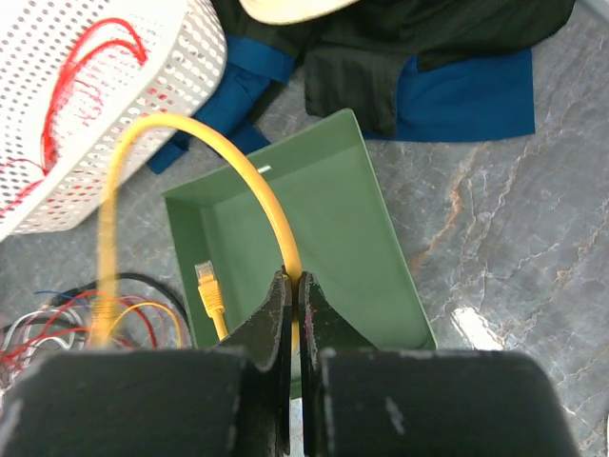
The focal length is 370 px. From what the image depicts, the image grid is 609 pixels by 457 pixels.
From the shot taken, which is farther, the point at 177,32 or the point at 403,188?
the point at 403,188

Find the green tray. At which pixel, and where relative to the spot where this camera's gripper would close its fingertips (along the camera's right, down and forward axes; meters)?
[361, 228], offset (0.054, -0.021, 0.185)

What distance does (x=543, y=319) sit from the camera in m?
0.282

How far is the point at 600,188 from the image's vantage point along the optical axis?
28.5 cm

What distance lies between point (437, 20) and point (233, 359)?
308 mm

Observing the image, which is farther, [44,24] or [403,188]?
[44,24]

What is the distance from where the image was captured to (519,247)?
0.295 metres

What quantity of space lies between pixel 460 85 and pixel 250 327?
0.297 m

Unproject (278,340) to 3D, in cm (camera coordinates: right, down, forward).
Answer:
(-0.5, 2.5, 8.2)

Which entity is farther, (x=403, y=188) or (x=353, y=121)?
(x=403, y=188)

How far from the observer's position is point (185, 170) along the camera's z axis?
40.7 centimetres

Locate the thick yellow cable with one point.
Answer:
[249,181]

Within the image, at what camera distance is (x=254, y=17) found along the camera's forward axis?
309mm

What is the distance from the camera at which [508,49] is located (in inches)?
10.53

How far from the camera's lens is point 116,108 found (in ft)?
0.931

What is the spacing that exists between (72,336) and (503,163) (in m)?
0.471

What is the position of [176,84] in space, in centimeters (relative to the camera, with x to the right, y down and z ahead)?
(-10.4, -11.9, 30.4)

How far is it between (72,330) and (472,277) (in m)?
0.411

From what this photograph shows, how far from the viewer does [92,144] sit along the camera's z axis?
299 millimetres
